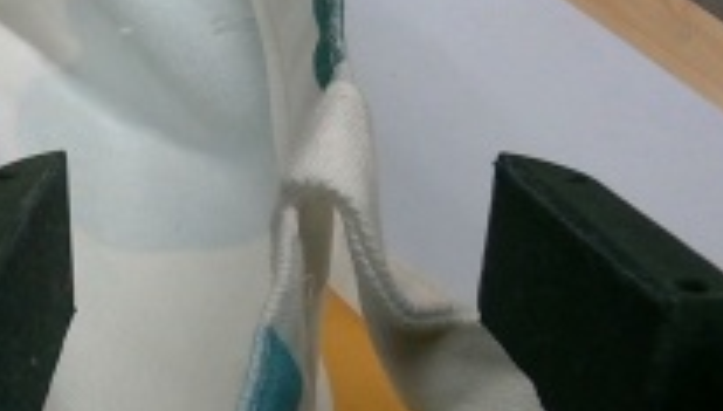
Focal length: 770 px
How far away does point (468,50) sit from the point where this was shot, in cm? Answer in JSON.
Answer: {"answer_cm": 37}
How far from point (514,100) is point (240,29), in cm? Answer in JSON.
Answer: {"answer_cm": 20}
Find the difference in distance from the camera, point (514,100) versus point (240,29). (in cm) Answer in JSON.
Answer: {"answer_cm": 18}
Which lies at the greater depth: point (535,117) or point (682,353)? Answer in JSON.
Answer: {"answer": "point (535,117)"}
